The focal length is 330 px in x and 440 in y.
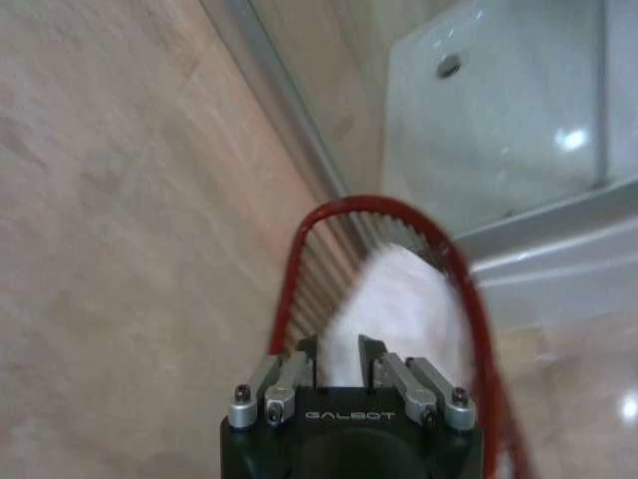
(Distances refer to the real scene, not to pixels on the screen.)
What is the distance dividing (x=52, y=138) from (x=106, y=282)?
0.083 meters

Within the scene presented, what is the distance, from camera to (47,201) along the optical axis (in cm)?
21.7

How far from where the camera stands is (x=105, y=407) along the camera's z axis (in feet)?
0.742

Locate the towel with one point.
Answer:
[404, 300]

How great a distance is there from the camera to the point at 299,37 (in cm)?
42.0

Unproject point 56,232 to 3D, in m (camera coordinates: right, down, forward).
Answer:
(-0.179, -0.006, 0.218)

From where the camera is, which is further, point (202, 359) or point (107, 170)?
point (202, 359)

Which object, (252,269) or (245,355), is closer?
(245,355)

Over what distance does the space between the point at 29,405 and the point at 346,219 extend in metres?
0.411

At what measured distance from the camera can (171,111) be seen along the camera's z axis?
0.313 m

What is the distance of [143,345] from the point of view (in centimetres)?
25.5

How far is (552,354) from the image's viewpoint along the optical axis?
58.9 cm

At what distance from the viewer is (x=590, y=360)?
55.6cm

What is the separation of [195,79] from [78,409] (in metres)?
0.253

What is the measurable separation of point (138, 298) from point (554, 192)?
21.06 inches

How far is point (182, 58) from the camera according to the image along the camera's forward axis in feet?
1.101

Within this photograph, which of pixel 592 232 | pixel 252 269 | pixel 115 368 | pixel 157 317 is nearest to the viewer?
pixel 115 368

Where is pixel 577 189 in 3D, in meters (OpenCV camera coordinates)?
(0.365, -0.059, 0.459)
